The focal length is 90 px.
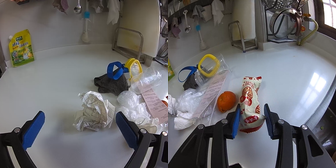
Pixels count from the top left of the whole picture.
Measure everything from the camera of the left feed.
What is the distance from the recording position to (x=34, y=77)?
0.895ft

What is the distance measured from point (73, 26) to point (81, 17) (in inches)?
2.61

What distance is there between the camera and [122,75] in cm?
21.3

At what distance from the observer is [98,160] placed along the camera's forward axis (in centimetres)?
10.0

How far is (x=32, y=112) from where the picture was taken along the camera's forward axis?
0.547 ft

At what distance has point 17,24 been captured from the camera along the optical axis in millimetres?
260

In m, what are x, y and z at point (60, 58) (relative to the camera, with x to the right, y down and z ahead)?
(-0.112, -0.121, 0.398)

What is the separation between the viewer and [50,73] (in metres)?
0.293

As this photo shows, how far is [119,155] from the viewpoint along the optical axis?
105 millimetres

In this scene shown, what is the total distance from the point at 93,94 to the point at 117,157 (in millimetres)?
120

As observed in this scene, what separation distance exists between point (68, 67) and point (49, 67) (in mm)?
77

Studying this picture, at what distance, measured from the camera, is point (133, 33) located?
1.161 ft

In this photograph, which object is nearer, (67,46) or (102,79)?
(102,79)

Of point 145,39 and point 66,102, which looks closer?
point 66,102

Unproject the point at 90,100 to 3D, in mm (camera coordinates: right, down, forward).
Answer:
(9, 25, 134)

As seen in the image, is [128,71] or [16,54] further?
[16,54]

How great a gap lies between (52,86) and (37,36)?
30.3 centimetres
